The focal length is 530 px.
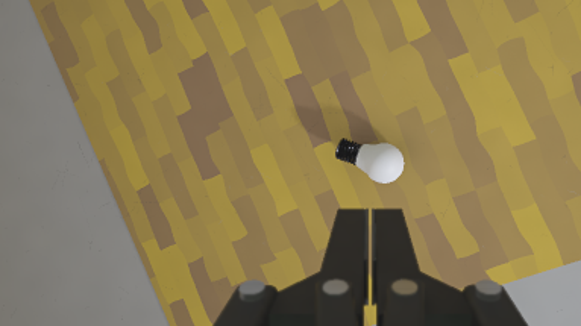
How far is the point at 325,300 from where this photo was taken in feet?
0.305

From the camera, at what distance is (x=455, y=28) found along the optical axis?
0.952 ft

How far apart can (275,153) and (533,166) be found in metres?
0.164

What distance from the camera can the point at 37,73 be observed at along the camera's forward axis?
1.422 ft

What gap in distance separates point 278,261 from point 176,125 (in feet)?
0.391

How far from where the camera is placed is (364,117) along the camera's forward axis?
32.3 centimetres

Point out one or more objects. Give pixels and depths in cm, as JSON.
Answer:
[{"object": "bulb", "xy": [372, 159], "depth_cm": 30.2}]

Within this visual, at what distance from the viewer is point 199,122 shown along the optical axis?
376 mm

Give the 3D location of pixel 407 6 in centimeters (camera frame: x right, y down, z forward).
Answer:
(6.9, -9.2, 30.0)

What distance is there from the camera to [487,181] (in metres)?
0.297

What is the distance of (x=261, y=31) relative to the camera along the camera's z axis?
344mm

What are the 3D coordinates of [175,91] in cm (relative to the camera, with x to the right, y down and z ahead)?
(-7.9, -5.0, 38.0)

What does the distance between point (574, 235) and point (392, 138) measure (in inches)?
4.68

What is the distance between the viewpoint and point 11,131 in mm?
455
